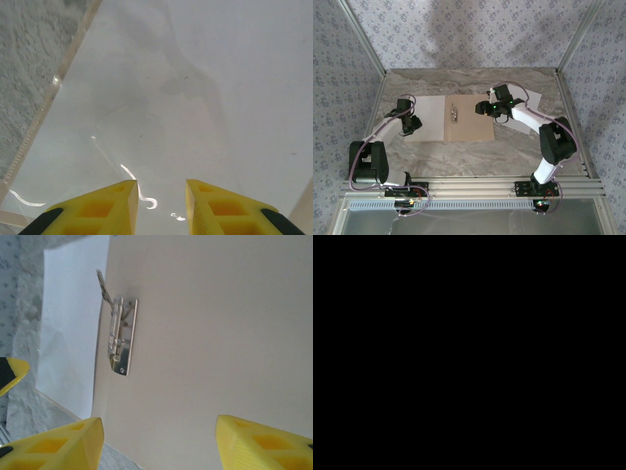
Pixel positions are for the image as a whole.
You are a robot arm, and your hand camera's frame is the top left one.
Relative to my fingers, the white sheet at pixel 195,88 is on my right.
In the gripper's own frame, the white sheet at pixel 195,88's up/down displacement from the approach line is 0.032 meters up.
